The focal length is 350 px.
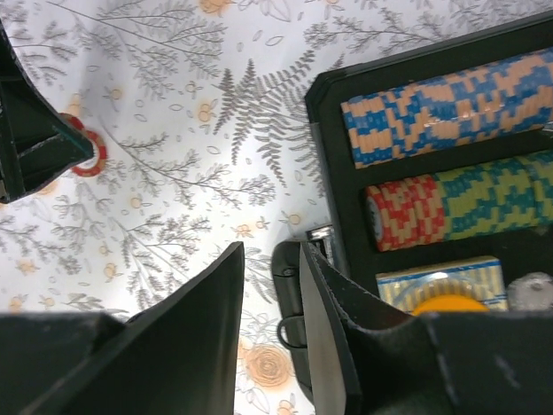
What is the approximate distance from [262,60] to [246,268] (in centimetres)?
15.9

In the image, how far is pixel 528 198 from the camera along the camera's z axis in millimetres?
172

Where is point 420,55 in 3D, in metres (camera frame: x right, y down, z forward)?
(0.079, -0.083, 0.189)

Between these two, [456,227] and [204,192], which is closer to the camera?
[456,227]

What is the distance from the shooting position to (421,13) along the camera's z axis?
23.2cm

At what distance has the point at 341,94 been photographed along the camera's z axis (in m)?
0.200

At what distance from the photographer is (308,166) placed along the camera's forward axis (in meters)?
0.259

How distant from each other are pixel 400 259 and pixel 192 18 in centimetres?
22.8

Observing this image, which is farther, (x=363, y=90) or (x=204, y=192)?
(x=204, y=192)

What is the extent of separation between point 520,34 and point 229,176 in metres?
0.198

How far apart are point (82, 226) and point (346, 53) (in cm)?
26.0

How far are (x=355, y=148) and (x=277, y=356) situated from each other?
188mm

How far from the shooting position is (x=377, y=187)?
201mm

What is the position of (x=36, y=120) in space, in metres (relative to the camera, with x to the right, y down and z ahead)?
(-0.142, -0.052, 0.204)

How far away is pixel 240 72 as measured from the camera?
0.852 ft

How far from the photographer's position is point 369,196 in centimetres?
20.4

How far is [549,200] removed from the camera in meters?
0.170

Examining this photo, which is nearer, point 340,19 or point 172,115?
point 340,19

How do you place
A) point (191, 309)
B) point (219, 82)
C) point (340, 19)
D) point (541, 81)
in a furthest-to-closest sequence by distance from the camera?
point (219, 82), point (340, 19), point (541, 81), point (191, 309)

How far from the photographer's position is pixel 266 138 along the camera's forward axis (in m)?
0.263

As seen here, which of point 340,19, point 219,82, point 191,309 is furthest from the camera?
point 219,82

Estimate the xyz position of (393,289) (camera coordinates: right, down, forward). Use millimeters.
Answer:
(67, 47, 198)
